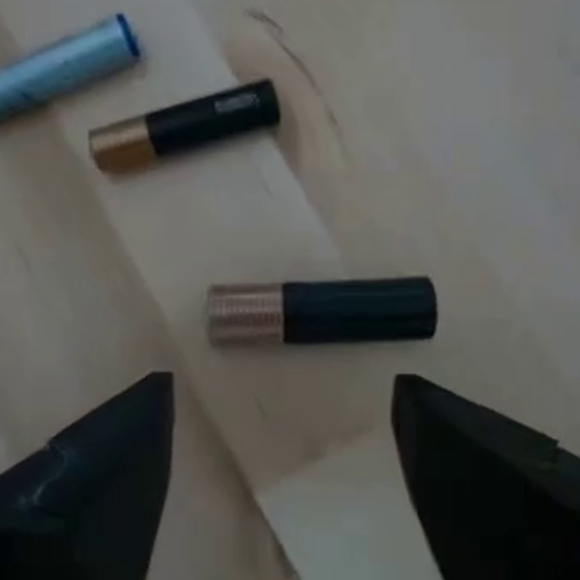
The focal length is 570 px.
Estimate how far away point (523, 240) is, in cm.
12.5
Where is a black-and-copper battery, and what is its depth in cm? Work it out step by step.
Position in the image: (161, 133)
Edge pixels: (92, 156), (276, 99)
Apparent size = √((276 − 92)² + (156 − 99)²) = 193 px
True size ≈ 4.4 cm
Depth = focal length × true size ÷ apparent size = 570 × 4.4 ÷ 193 = 13.0 cm
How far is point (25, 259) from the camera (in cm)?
13.5
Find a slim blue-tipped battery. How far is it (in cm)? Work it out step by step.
Position in the image: (95, 53)
Edge pixels: (37, 51), (56, 94)
Apparent size = √((56 − 37)² + (94 − 51)²) = 47 px
True size ≈ 1.0 cm
Depth = focal length × true size ÷ apparent size = 570 × 1.0 ÷ 47 = 12.1 cm
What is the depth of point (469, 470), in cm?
8.0
